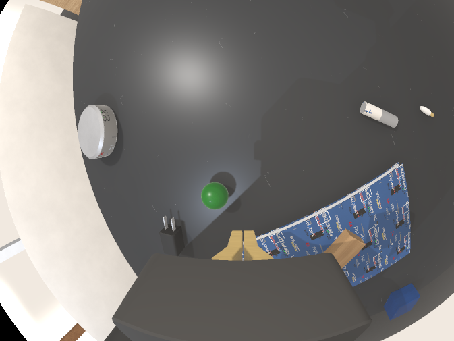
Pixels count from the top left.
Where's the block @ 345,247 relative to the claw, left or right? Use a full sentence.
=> For alignment with the block @ 345,247, the direction of travel is right.
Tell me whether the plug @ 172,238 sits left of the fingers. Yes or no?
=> Yes
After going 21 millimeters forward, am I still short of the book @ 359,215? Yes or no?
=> Yes
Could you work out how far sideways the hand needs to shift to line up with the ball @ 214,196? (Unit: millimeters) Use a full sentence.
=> The left/right gap between the gripper fingers and the ball @ 214,196 measures 29 millimeters to the left.
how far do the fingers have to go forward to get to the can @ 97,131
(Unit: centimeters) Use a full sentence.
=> To be level with the can @ 97,131, the gripper must still advance 6.7 centimeters.
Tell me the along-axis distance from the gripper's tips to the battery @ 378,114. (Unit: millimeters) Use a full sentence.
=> The forward offset of the battery @ 378,114 from the gripper's fingertips along the gripper's pointing direction is 33 millimeters.
